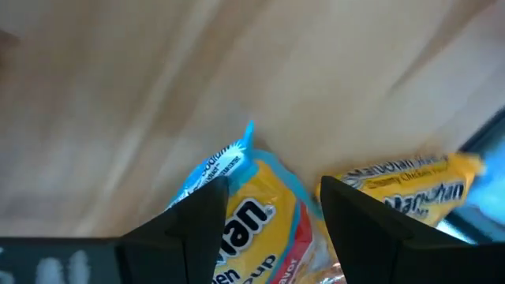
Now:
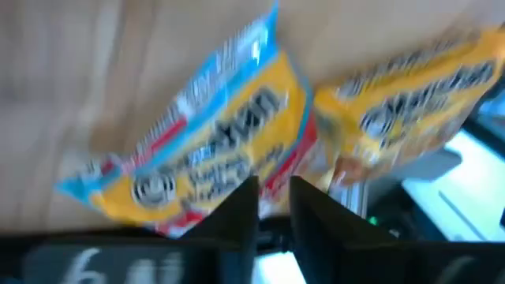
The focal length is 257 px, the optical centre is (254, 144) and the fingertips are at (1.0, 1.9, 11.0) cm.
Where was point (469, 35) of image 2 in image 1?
[442, 156]
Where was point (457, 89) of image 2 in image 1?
[440, 200]
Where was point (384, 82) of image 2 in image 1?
[381, 183]
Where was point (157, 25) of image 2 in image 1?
[179, 136]
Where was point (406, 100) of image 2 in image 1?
[401, 203]
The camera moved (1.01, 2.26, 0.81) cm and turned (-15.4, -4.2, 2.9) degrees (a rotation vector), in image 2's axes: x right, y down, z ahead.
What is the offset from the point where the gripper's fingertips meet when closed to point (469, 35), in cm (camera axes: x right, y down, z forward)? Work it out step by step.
In image 1: (442, 156)
Lens distortion: small
With the camera's turn undone = (442, 156) rotated by (15.4, 4.2, -2.9) degrees = (478, 73)
Disparity in y = 73 - 35 = 38 px
Pixels from centre = 73 - 144 = -71 px
Depth = (focal length * move down - pixels from centre * move ahead) / disparity = (257 * 2.26 - (-71) * 0.81) / 38 = (580.82 - (-57.51)) / 38 = 638.33 / 38 = 16.8 cm
Right of the camera ≈ 14.3 cm
Down from the camera ≈ -7.2 cm
Offset = (right, down, depth) - fingertips = (14.3, -7.2, 16.8) - (1.0, 1.9, 11.0) = (13.3, -9.1, 5.8) cm
Between the fingers? no
